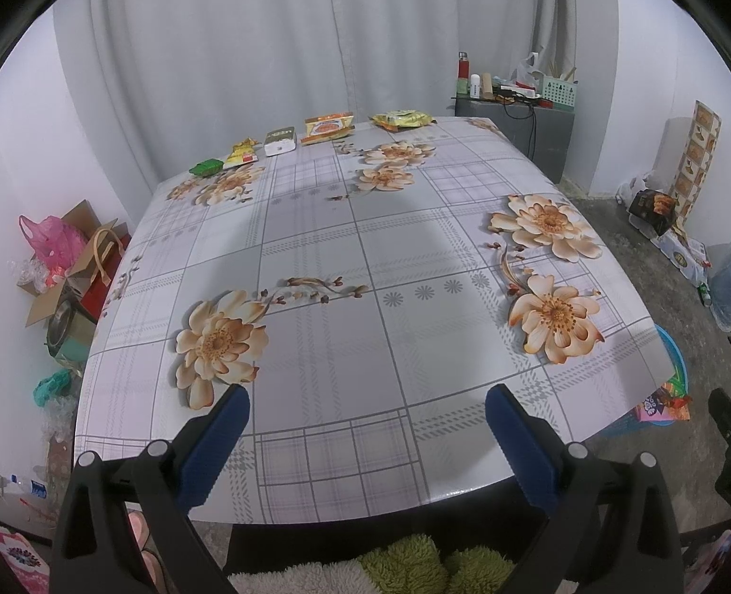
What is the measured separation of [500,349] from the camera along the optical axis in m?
0.182

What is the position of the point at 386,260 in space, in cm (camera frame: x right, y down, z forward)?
(1.8, -3.2, 25.0)

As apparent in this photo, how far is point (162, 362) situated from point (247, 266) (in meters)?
0.123

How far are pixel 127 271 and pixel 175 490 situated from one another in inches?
15.41

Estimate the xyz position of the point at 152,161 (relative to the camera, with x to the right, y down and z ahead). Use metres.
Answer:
(-0.892, -0.584, 0.894)

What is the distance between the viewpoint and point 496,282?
21.9cm

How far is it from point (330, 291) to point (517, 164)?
1.067 feet

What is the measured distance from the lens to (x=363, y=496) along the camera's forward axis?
0.135 meters

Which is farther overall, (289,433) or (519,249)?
(519,249)

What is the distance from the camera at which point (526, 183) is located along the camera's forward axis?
1.017ft

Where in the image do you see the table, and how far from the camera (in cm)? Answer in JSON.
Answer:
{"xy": [344, 255], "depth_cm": 25.9}

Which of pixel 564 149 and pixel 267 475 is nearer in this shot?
pixel 267 475

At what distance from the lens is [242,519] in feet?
0.418

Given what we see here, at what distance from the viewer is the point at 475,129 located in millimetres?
439

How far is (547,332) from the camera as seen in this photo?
183 mm

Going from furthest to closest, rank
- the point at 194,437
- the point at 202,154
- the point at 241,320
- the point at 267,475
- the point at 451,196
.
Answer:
the point at 202,154
the point at 451,196
the point at 241,320
the point at 267,475
the point at 194,437

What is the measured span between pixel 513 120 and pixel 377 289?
1.066 meters

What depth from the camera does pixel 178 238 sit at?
332 millimetres
